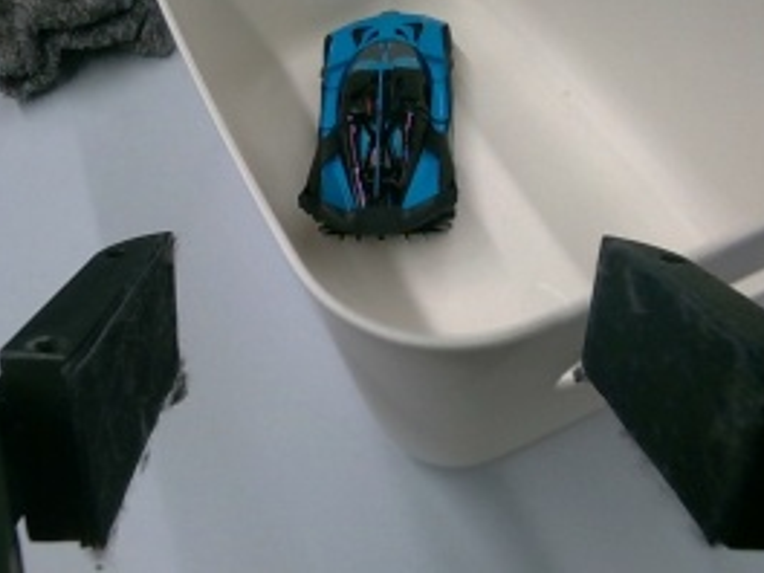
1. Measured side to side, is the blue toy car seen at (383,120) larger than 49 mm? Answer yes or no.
yes
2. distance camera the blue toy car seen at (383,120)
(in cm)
29.1 cm
